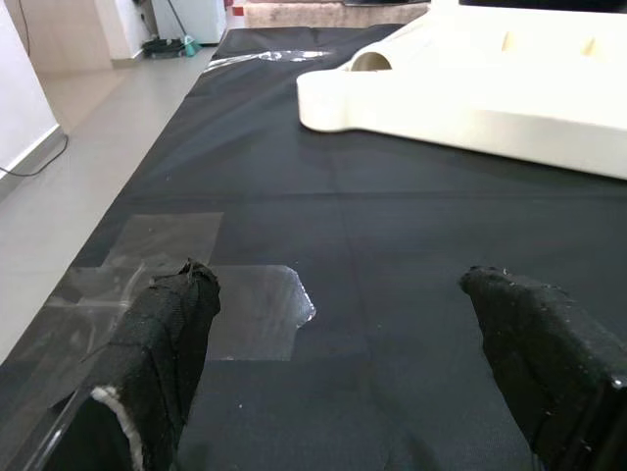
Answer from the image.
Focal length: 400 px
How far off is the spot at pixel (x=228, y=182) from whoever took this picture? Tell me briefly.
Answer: The spot at pixel (x=228, y=182) sits about 294mm away.
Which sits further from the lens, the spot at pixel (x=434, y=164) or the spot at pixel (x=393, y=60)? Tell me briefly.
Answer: The spot at pixel (x=393, y=60) is more distant.
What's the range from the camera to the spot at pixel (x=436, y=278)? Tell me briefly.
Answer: The spot at pixel (x=436, y=278) sits about 220mm away.
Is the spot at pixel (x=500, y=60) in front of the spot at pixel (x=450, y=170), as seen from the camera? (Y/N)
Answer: N
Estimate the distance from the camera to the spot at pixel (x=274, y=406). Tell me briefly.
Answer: Depth: 161mm.
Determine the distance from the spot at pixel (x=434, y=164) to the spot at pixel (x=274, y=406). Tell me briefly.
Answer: Looks like 218mm.
